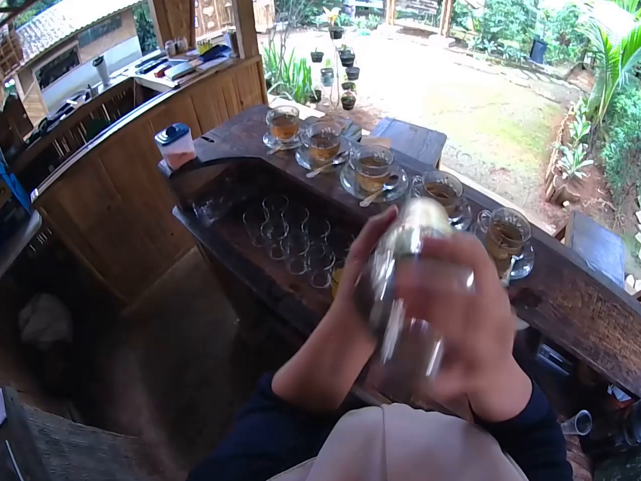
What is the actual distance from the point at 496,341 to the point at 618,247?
128.1cm

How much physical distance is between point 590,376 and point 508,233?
0.407 metres

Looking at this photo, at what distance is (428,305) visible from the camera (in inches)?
5.99

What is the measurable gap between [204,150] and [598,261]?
4.432 feet

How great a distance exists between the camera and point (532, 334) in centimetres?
52.6

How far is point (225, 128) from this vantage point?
826 millimetres

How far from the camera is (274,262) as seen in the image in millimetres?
684

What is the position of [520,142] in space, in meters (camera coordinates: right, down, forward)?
(2.335, -1.212, 2.961)

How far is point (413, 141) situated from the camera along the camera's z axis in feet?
3.974

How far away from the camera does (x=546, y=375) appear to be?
46.7 centimetres

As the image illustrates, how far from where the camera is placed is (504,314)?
155 mm

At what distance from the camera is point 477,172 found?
8.735 feet

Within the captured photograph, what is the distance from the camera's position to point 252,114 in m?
0.848

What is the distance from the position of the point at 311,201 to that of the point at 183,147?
35.8 cm

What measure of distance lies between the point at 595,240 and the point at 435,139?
81.6cm

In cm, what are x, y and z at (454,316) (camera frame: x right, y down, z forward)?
(7.1, 4.0, 14.9)

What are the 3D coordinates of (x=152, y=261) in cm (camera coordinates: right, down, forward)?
(-92.8, 10.2, 150.8)

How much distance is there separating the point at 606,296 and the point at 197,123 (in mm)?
1675
